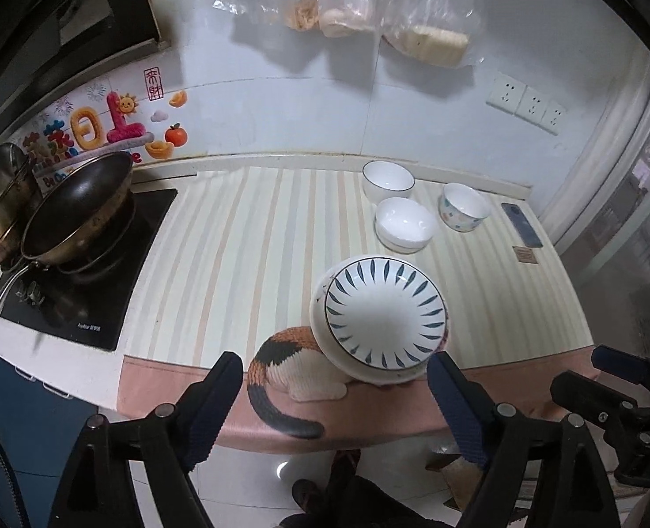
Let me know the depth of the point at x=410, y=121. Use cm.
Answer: 52.5 cm
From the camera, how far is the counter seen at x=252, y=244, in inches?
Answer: 18.8 in
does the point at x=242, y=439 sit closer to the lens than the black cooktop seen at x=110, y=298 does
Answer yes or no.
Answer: yes
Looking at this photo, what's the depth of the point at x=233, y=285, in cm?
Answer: 42.3 cm
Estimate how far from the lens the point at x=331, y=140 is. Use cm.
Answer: 57.4 cm
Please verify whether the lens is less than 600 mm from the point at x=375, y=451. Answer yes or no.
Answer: no
